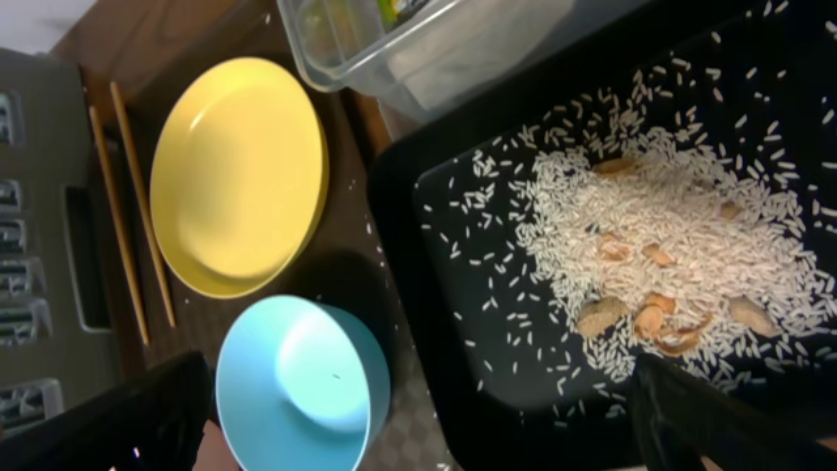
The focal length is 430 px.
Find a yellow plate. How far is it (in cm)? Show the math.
Position in the image: (239, 172)
Edges: (239, 59), (239, 295)
Span in pixels = 295 − 59 = 236 px
Real span ≈ 17.9 cm
Depth = focal length × real span / span in pixels = 430 × 17.9 / 236 = 32.6 cm
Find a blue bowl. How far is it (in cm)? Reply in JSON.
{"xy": [304, 373], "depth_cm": 29.8}
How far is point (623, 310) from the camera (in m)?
0.21
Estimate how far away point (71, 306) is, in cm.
37.4
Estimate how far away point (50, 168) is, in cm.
40.5
